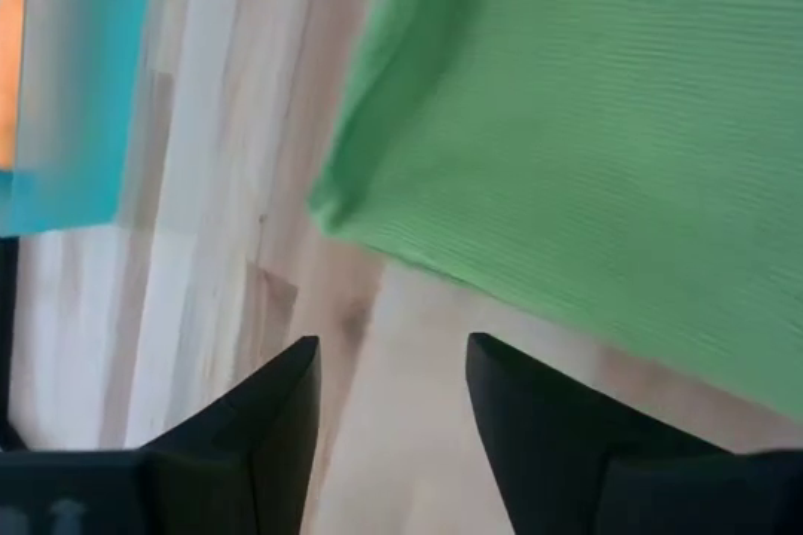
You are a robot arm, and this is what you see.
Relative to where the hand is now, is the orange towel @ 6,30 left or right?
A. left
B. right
A.
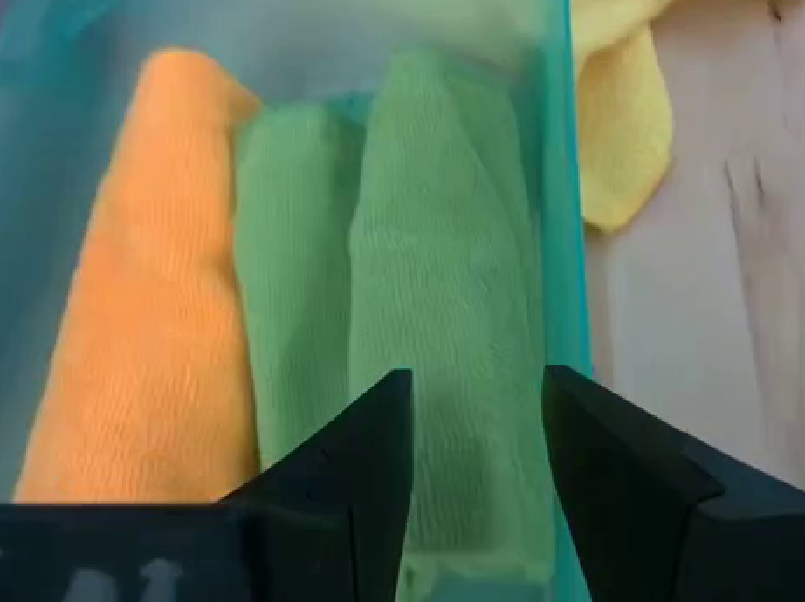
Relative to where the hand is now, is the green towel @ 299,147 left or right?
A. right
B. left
B.
